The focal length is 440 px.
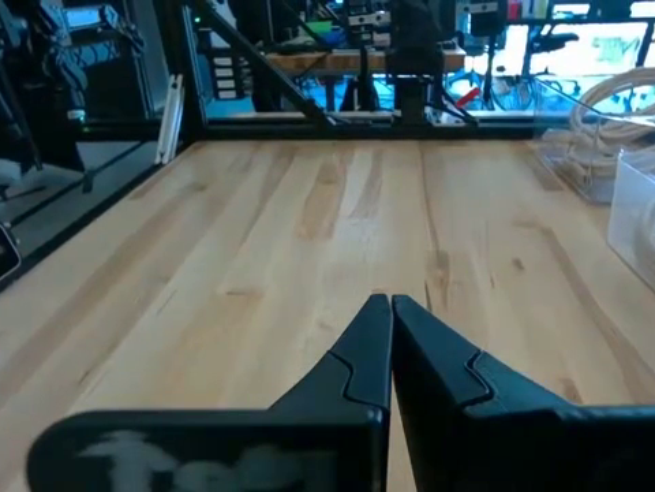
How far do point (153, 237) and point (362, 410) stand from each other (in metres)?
0.447

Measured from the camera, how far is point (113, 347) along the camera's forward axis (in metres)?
0.327

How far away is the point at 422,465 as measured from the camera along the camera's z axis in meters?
0.080

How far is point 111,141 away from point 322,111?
14.88 inches

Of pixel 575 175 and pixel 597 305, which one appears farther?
pixel 575 175

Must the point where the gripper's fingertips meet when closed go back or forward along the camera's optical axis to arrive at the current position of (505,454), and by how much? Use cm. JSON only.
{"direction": "back", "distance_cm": 6.1}

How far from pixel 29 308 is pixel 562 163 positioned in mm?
592

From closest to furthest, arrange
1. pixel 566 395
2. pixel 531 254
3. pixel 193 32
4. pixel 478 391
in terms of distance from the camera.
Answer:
pixel 478 391
pixel 566 395
pixel 531 254
pixel 193 32

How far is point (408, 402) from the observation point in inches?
3.42

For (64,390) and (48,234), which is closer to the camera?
(64,390)

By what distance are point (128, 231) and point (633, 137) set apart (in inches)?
21.11

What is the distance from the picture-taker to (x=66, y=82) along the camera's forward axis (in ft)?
2.482

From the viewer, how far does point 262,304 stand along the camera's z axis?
35.4cm

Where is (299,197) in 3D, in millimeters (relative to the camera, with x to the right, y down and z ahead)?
(-32, -58, 531)

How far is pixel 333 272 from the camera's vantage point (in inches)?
15.18

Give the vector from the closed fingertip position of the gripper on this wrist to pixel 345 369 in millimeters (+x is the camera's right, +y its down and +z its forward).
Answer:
(-15, 1, -40)

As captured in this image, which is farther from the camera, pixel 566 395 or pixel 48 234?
pixel 48 234

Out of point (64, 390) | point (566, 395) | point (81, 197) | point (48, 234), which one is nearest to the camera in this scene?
point (566, 395)

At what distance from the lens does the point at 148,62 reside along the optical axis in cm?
95.7

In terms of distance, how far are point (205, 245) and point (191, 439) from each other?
423 millimetres

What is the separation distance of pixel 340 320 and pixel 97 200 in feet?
1.270

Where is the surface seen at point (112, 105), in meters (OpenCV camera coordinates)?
(-0.412, -0.269, 0.875)

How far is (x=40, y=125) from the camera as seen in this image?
0.789 meters

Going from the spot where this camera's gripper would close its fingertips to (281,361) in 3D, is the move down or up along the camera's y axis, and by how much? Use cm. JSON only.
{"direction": "down", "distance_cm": 5.9}

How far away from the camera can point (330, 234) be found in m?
0.448

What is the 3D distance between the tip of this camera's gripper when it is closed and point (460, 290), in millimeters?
261

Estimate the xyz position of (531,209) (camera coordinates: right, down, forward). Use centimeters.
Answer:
(22.3, -3.9, 46.8)
